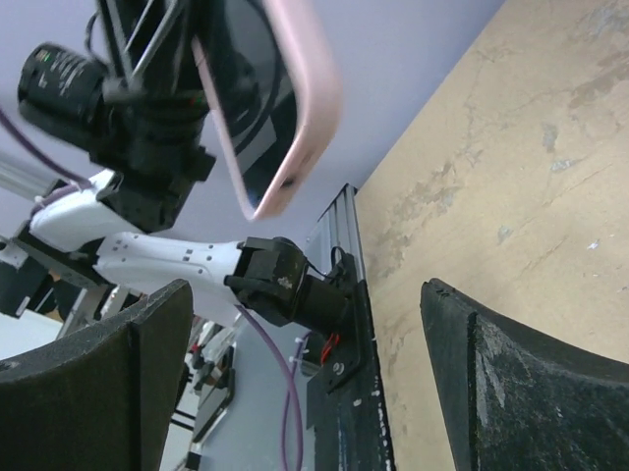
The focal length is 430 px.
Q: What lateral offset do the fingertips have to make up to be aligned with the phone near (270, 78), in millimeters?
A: 11 millimeters to the left
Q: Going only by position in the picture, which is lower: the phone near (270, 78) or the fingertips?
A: The fingertips
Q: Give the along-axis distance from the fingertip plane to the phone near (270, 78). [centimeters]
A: Approximately 4.0 centimeters
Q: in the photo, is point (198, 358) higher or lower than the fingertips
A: Lower
